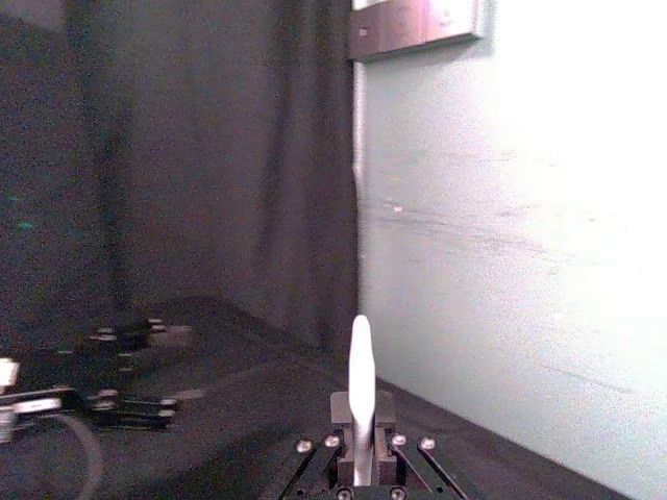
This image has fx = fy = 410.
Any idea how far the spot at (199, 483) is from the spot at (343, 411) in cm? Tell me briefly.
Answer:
Close to 28.3 cm.
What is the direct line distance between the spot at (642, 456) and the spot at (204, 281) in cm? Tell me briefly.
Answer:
roughly 76.8 cm
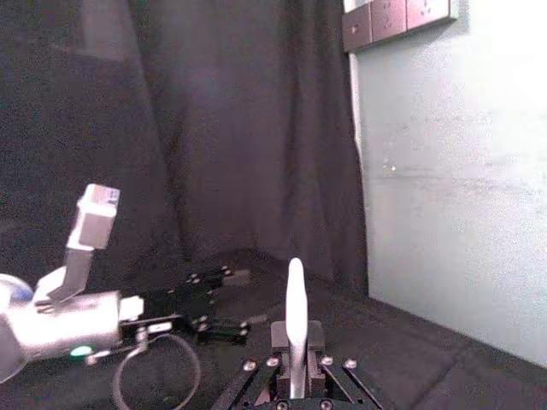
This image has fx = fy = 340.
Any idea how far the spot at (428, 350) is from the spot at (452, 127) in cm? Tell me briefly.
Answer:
Close to 45.9 cm.
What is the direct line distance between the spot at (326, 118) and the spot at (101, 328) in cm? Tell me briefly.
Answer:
roughly 68.5 cm
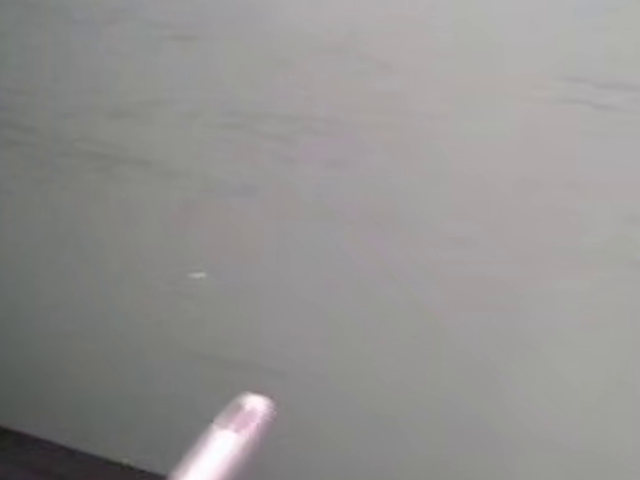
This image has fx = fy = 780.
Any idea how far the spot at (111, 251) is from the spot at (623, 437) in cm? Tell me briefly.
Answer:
Close to 54.8 cm.
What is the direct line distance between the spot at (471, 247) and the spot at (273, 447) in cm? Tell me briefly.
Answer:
roughly 30.7 cm
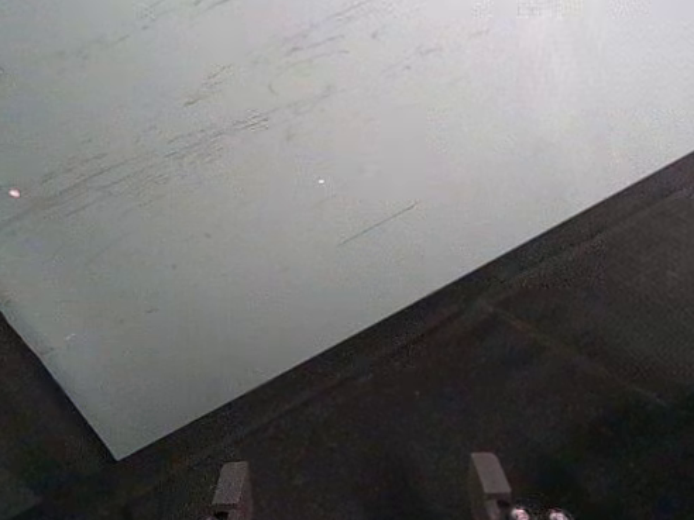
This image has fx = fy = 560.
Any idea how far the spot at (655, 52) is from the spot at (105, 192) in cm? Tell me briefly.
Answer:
Close to 78.9 cm.
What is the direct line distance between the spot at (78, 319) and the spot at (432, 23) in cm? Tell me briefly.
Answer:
roughly 55.2 cm
